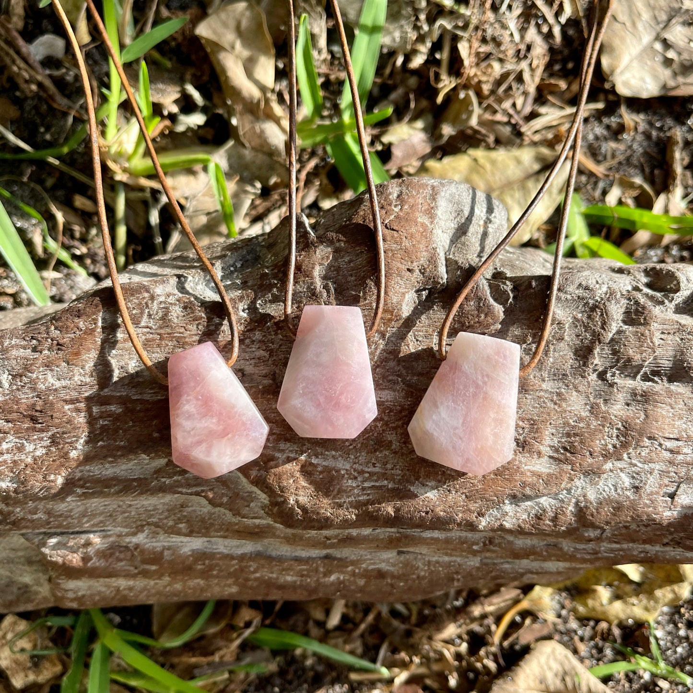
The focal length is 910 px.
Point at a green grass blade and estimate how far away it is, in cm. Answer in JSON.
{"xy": [310, 644], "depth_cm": 24.4}
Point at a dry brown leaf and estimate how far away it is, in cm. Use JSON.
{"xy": [507, 180], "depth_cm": 26.1}
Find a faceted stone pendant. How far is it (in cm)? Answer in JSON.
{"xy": [470, 405], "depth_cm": 19.8}
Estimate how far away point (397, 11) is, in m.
0.254
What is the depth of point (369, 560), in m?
0.225
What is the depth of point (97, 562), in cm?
21.5
